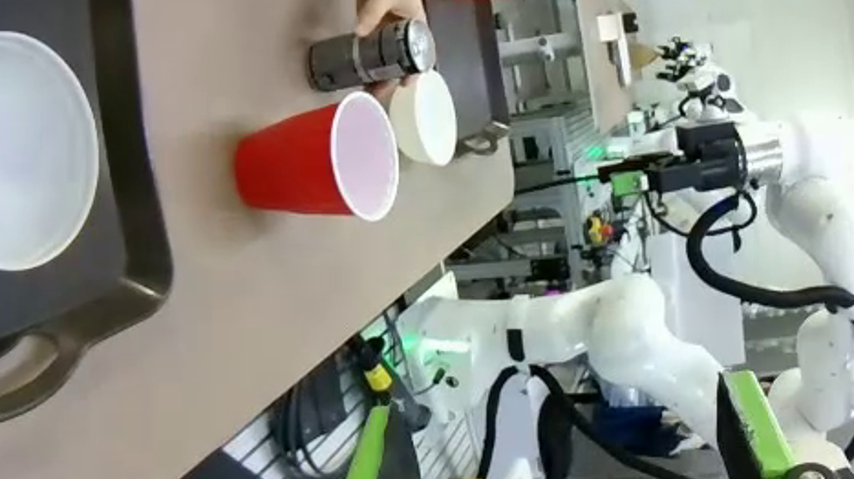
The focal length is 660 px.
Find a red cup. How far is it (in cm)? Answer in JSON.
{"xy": [324, 161], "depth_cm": 45.0}
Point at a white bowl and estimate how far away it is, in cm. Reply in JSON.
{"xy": [24, 139], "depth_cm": 29.5}
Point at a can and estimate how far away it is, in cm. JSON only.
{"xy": [401, 48], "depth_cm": 58.6}
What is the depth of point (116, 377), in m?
0.372
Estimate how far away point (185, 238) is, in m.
0.450
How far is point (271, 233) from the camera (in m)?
0.556
